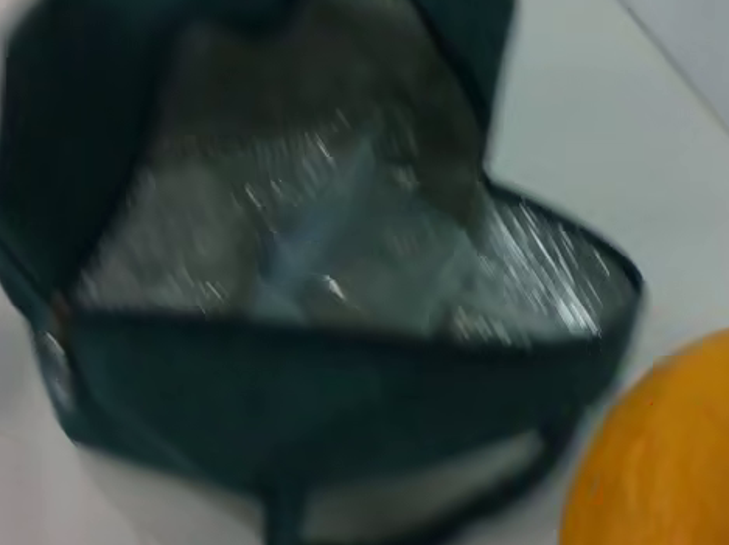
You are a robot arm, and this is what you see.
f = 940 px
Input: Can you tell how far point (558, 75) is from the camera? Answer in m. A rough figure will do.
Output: 0.64 meters
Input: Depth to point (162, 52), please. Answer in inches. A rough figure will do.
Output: 12 inches
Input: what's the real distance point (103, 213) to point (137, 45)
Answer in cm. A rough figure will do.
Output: 6 centimeters
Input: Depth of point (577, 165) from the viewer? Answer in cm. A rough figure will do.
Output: 58 centimeters
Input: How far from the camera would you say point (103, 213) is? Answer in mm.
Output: 340 millimeters
